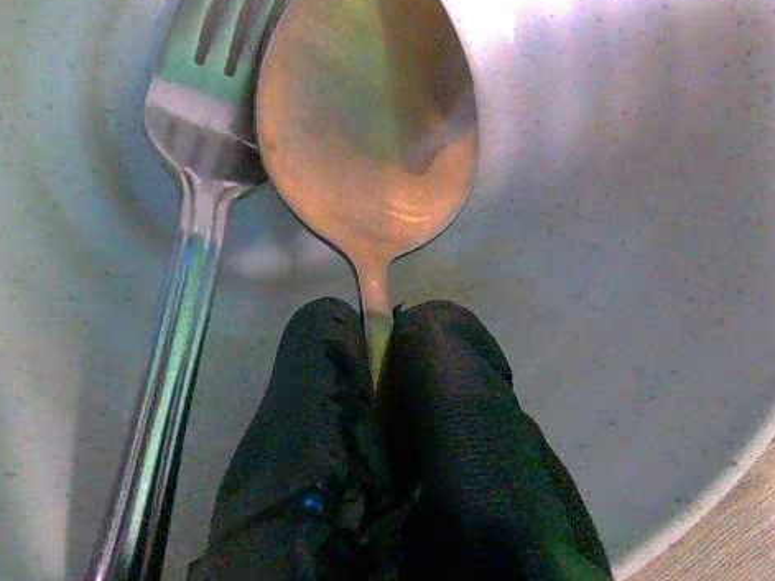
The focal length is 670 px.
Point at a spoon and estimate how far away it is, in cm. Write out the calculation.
Location: (366, 96)
Edge pixels: (284, 202), (476, 103)
Size in the image = sqrt((476 - 284)**2 + (202 - 103)**2) = 216 px
True size ~ 3.7 cm
Distance = focal length * true size / size in the image = 670 * 3.7 / 216 = 11.5 cm
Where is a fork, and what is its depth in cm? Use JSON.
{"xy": [198, 163], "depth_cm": 10.6}
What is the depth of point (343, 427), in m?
0.067
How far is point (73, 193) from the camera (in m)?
0.108
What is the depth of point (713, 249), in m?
0.106
